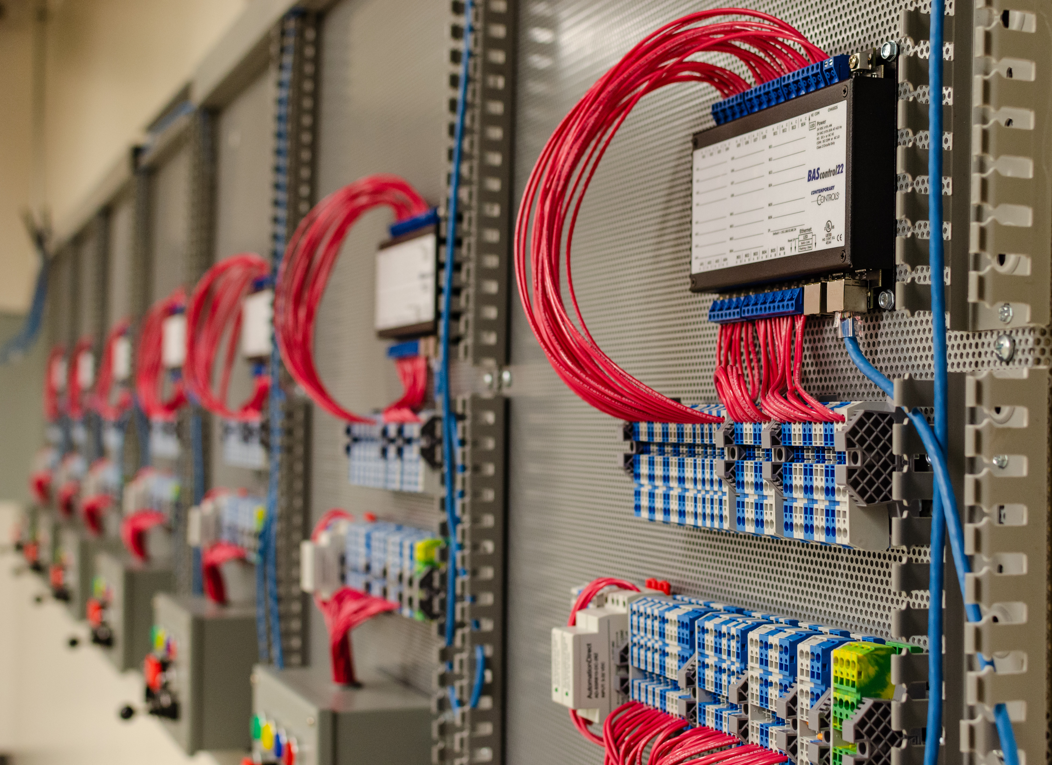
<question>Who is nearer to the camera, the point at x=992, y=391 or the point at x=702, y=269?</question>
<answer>The point at x=992, y=391</answer>
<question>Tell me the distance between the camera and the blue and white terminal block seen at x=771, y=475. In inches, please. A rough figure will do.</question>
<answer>39 in</answer>
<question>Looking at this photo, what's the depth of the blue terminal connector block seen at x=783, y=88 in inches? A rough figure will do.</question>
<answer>40 in</answer>
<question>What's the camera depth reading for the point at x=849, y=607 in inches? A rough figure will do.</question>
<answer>39 in</answer>
